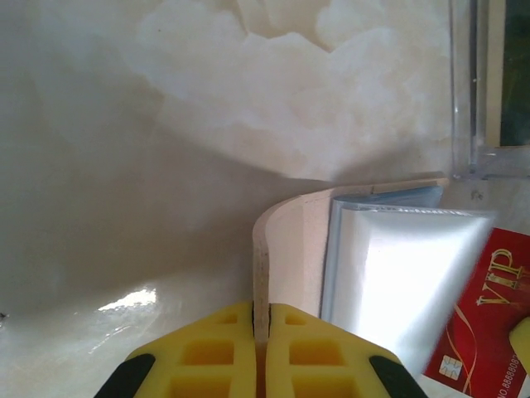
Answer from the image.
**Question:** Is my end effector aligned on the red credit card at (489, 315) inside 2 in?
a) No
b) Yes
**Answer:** a) No

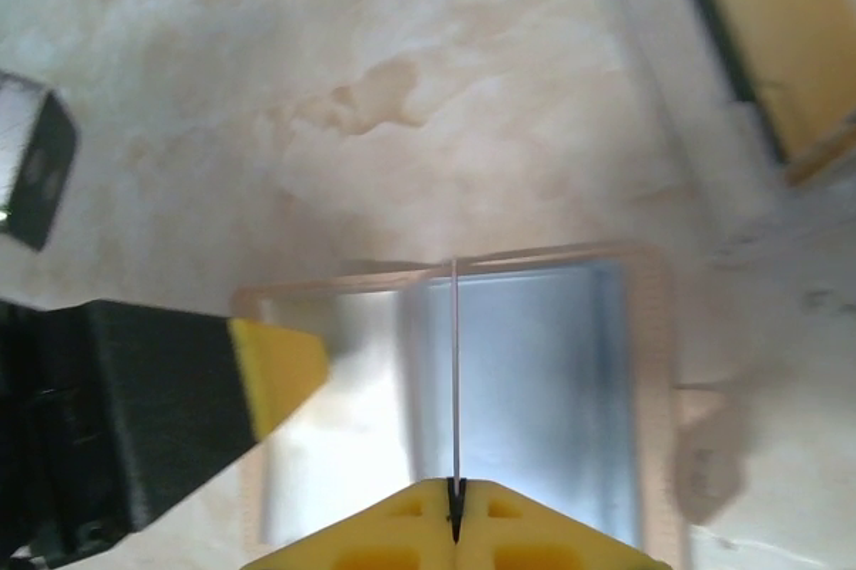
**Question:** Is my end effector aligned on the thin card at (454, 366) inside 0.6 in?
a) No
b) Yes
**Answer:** a) No

